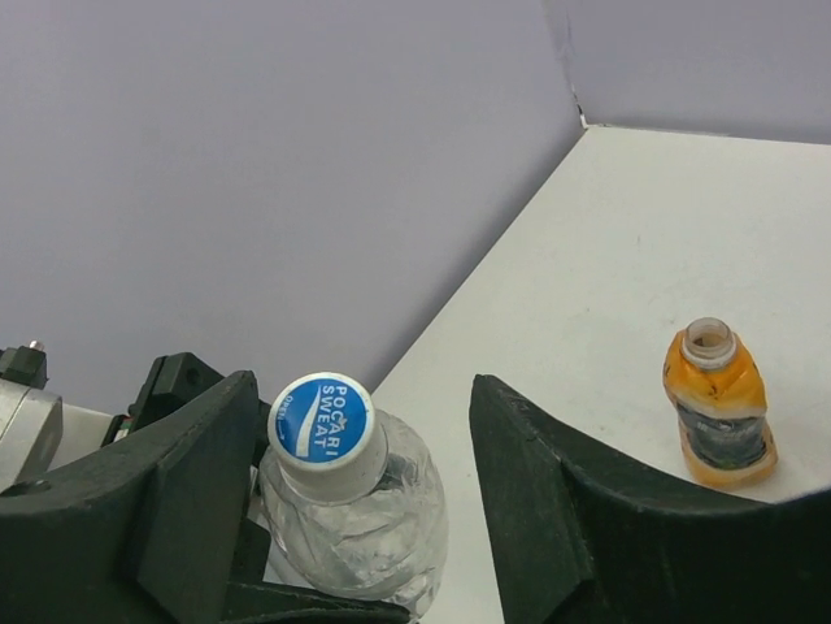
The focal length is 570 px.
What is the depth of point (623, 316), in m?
0.650
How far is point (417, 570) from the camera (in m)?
0.210
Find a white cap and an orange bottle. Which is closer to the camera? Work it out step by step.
White cap: pixel (326, 434), depth: about 14.6 cm
Orange bottle: pixel (712, 376), depth: about 36.8 cm
Comparison: 14.6 < 36.8
Closer to the camera: white cap
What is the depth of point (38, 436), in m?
0.177
